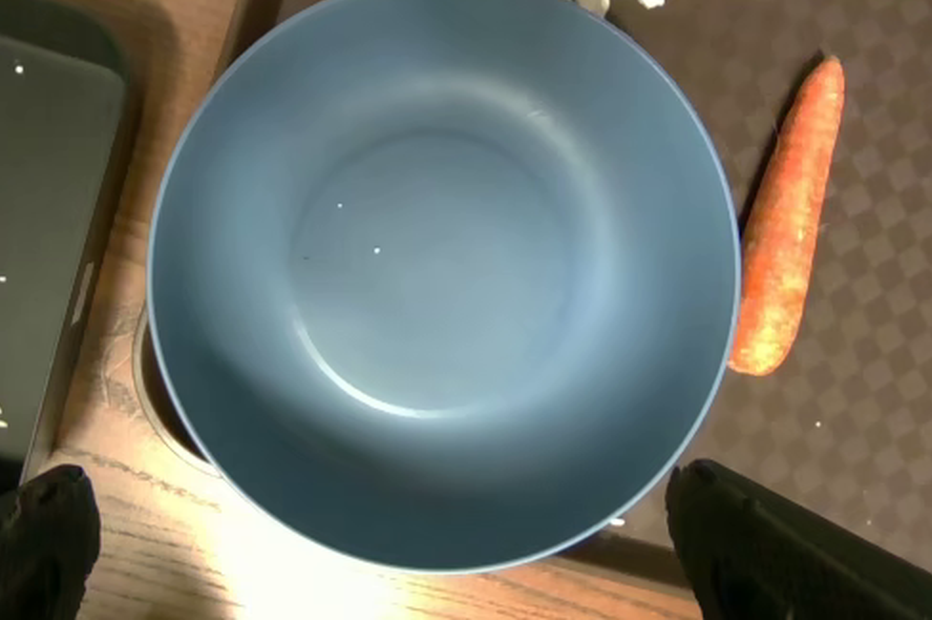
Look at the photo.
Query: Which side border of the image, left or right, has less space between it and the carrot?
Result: right
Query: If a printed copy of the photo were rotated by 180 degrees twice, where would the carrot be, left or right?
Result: right
